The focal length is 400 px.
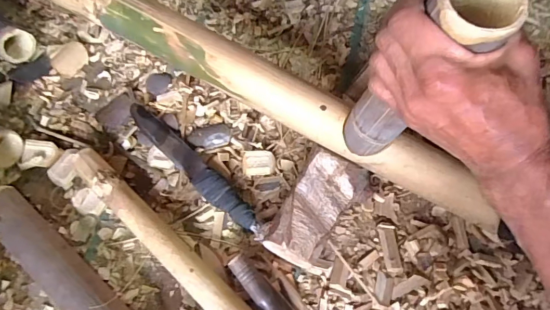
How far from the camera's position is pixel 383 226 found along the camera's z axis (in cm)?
52.5

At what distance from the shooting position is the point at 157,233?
500mm

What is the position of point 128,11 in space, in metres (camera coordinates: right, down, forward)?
(-0.185, -0.181, 0.503)

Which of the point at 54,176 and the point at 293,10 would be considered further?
the point at 293,10

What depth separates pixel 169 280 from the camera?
51.4 cm

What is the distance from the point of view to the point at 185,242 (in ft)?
1.740

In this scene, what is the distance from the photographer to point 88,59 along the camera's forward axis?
640 millimetres

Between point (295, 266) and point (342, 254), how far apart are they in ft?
0.213

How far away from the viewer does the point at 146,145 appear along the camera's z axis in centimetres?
57.9

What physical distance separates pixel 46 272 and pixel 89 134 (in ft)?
0.686

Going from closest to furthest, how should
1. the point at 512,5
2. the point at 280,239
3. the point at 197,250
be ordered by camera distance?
the point at 512,5, the point at 280,239, the point at 197,250

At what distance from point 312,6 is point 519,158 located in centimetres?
46.6

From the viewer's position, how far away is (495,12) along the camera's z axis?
10.59 inches

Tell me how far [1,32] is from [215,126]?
0.335 metres

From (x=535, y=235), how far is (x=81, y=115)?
594 mm

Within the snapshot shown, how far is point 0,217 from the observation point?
0.508 meters

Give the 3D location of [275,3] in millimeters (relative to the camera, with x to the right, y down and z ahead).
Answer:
(1, -250, 659)

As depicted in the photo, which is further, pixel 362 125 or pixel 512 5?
pixel 362 125

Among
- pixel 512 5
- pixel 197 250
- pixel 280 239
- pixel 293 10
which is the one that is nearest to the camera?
pixel 512 5

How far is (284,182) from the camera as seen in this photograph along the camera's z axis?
555 millimetres

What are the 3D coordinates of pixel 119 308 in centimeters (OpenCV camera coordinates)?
(-18.6, 18.2, 47.5)

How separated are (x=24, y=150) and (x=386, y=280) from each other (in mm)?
539
